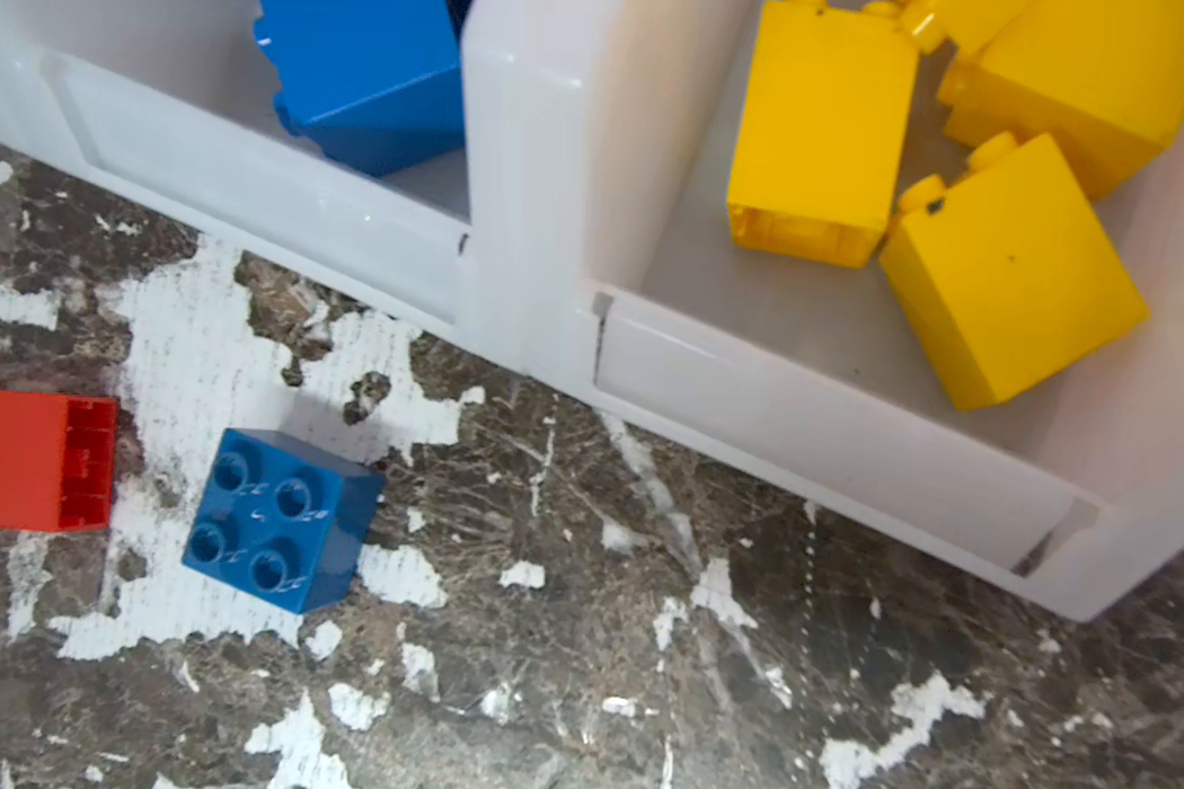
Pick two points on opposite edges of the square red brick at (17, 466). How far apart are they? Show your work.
True size ≈ 3.2 cm
Endpoints: (12, 530), (23, 392)
Size in the image = √((23 − 12)² + (530 − 392)²) = 138 px
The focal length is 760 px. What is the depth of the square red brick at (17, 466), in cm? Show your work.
Distance from the camera = focal length × true size ÷ size in the image = 760 × 3.2 ÷ 138 = 17.6 cm
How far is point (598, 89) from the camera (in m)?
0.109
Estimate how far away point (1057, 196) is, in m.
0.144
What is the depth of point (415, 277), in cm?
15.2
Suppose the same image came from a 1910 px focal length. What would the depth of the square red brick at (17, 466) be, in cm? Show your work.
Distance from the camera = focal length × true size ÷ size in the image = 1910 × 3.2 ÷ 138 = 44.3 cm
